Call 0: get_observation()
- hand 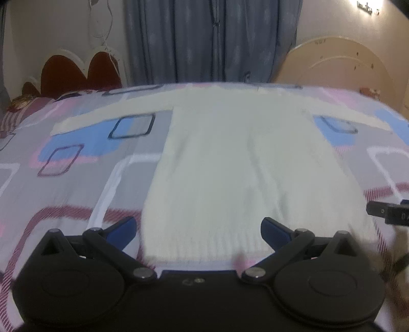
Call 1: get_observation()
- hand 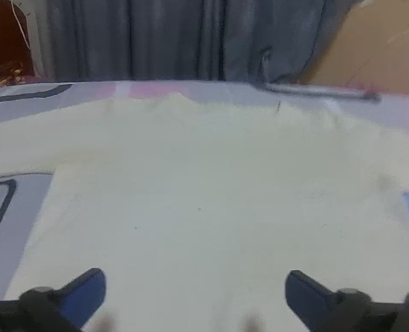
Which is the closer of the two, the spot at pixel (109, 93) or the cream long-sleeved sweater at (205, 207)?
cream long-sleeved sweater at (205, 207)
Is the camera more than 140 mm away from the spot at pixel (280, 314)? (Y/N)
Y
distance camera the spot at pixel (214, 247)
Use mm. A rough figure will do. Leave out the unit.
253
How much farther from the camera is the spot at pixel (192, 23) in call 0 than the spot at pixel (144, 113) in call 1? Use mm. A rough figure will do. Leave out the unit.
682
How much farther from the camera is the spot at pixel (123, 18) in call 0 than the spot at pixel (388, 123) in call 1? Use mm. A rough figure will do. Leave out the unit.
628
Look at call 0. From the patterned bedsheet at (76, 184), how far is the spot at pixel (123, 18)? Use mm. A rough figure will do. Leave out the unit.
1542
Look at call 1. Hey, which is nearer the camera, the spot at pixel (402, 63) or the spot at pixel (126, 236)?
spot at pixel (126, 236)
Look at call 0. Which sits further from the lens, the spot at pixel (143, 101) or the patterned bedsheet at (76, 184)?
spot at pixel (143, 101)
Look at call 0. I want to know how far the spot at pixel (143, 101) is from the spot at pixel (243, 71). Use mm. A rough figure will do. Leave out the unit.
1080
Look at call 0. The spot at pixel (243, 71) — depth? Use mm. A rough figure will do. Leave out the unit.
1308
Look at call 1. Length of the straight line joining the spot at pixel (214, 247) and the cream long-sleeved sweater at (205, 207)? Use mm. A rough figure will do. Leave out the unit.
46
